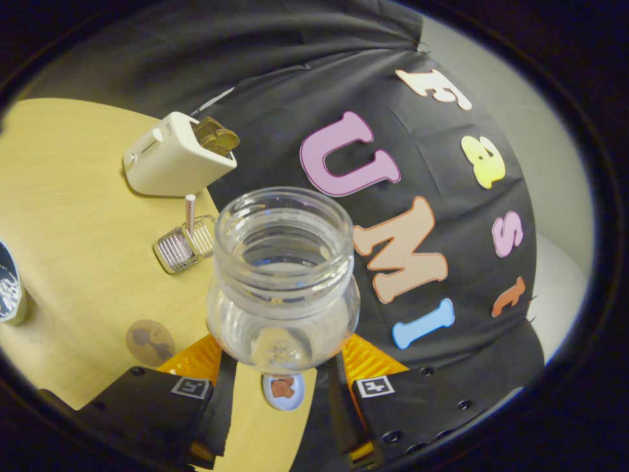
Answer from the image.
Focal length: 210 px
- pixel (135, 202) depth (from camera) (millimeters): 306
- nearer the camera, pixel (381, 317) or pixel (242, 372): pixel (242, 372)
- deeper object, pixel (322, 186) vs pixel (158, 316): pixel (322, 186)
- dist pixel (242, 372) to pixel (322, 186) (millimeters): 668
